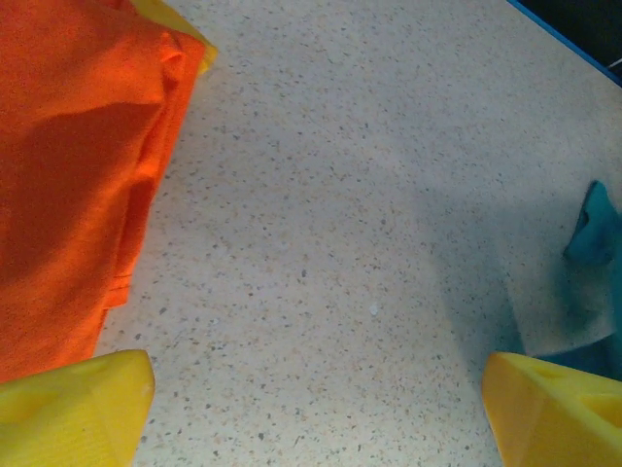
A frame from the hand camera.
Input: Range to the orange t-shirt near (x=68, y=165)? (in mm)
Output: 177 millimetres from the camera.
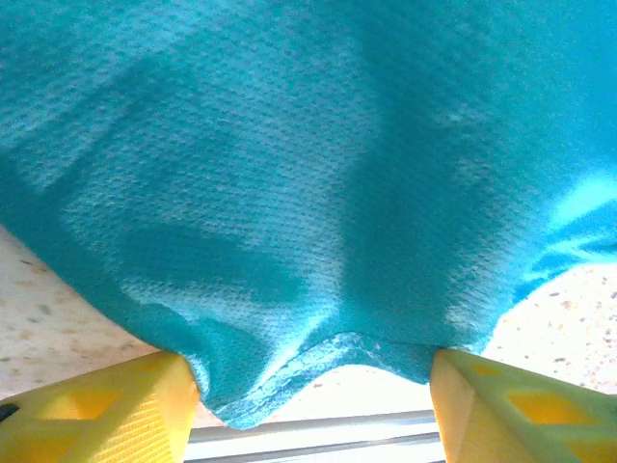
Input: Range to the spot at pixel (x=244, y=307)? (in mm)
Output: 86 millimetres from the camera.
